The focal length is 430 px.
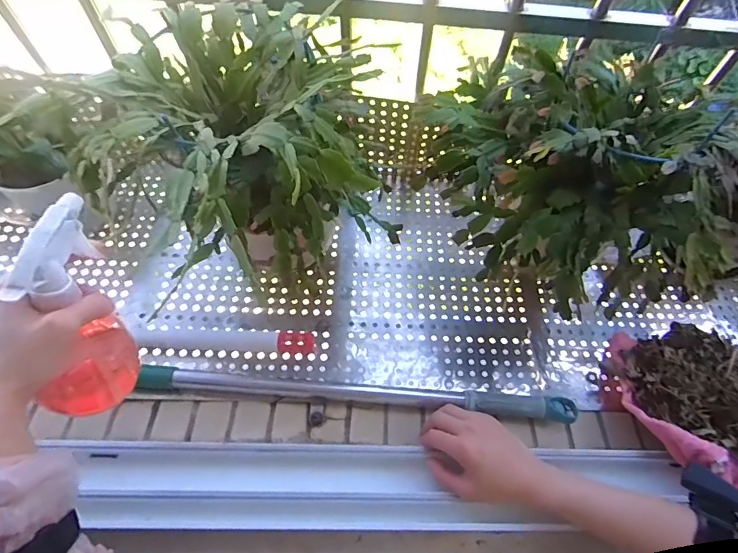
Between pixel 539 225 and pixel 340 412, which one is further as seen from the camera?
pixel 340 412

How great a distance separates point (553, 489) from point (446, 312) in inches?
10.92

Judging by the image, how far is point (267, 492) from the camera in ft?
1.65

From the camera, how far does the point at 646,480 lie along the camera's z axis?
481mm

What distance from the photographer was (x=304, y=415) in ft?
1.86

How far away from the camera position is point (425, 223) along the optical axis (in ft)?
2.46

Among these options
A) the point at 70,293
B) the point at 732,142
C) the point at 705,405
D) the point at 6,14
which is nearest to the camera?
the point at 70,293

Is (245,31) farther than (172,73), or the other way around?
(172,73)

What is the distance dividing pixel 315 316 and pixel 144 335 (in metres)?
0.24

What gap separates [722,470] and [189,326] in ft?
2.33

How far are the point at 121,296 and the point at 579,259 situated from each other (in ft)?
2.12

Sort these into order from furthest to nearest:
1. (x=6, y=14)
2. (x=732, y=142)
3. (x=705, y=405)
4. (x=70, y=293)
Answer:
(x=6, y=14), (x=705, y=405), (x=732, y=142), (x=70, y=293)

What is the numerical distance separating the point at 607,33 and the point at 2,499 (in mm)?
772

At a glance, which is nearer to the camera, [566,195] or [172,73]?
[566,195]

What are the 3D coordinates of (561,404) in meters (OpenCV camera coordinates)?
(0.266, 0.177, 0.568)

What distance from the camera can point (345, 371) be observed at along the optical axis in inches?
23.80

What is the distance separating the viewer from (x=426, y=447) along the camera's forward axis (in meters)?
0.51

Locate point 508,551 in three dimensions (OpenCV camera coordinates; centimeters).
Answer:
(17.0, 33.2, 50.2)

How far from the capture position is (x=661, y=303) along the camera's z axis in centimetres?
66.7

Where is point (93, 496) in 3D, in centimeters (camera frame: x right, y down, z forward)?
(-29.5, 23.8, 48.0)

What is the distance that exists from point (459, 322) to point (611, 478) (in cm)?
27.7

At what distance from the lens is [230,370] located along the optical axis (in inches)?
23.79

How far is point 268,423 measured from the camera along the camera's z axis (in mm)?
562
